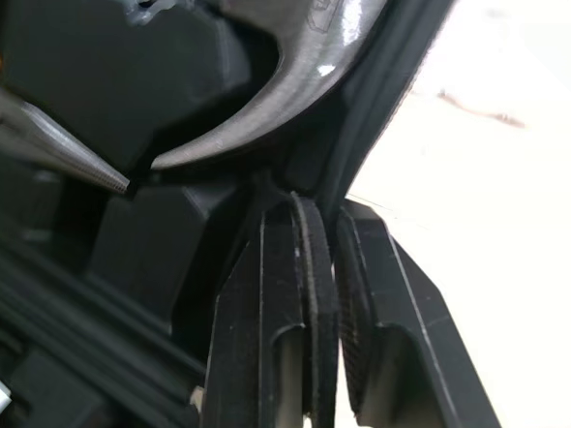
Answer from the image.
The depth at the hammer seen at (277, 91) is 3.3 inches.
Along the camera's viewing axis, the point at (148, 289) is 4.3 inches out.
When the point at (333, 226) and the point at (106, 307) are compared by distance to the camera, the closer is the point at (333, 226).
